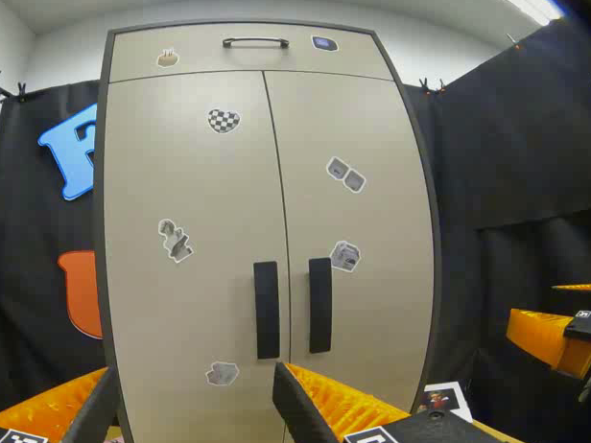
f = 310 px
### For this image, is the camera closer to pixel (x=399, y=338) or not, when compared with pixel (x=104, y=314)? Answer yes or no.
No

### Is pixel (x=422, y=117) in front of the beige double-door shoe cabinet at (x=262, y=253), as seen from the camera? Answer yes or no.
No

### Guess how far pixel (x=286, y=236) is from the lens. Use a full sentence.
The depth of pixel (x=286, y=236) is 43.3 cm.

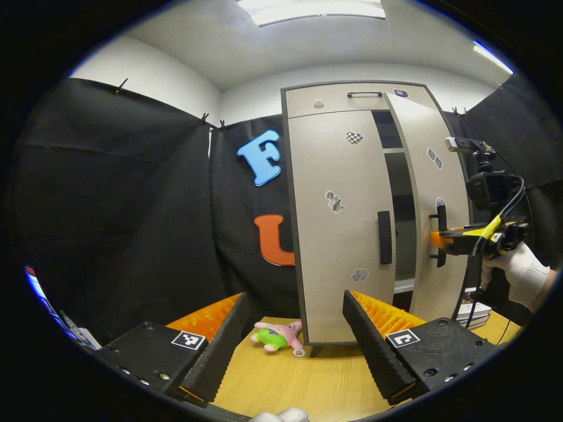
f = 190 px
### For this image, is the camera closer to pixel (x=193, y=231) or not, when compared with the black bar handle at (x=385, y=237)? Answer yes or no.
No

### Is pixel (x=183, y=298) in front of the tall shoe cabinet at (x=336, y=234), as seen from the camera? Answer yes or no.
No

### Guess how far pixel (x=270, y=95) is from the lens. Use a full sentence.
The depth of pixel (x=270, y=95) is 148.8 cm.

